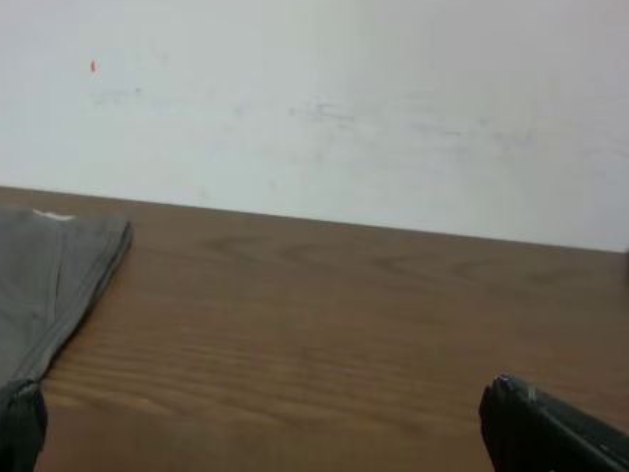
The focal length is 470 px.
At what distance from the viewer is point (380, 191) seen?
2.099ft

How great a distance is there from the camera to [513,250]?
66.4 centimetres

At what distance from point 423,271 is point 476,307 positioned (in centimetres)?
7.5

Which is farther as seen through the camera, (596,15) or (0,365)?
(596,15)

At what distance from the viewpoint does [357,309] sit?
47.0 cm

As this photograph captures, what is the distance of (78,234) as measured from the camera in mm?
442

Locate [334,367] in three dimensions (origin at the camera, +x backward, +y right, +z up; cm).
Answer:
(-38.7, 1.6, -10.9)

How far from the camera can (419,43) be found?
0.56m

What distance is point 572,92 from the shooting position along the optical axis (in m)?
0.61

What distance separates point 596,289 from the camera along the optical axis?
1.975 feet

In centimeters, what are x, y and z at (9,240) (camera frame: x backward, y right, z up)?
(-39.6, -27.8, -0.4)

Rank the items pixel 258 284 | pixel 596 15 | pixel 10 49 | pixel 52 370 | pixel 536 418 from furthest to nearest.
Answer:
pixel 596 15, pixel 10 49, pixel 258 284, pixel 52 370, pixel 536 418

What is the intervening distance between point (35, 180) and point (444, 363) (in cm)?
54.7

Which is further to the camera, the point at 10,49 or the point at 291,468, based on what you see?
the point at 10,49

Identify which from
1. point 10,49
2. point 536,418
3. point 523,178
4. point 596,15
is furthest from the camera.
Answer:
point 523,178

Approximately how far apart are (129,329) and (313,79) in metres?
0.36

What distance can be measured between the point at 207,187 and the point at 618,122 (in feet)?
1.75

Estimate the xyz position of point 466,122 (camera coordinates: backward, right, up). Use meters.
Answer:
(-0.609, 0.189, 0.143)

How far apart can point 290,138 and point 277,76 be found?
3.05 inches

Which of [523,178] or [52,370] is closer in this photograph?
[52,370]

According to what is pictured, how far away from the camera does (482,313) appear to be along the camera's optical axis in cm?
50.3

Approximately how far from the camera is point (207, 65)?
545 mm

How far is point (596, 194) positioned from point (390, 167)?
0.29 metres
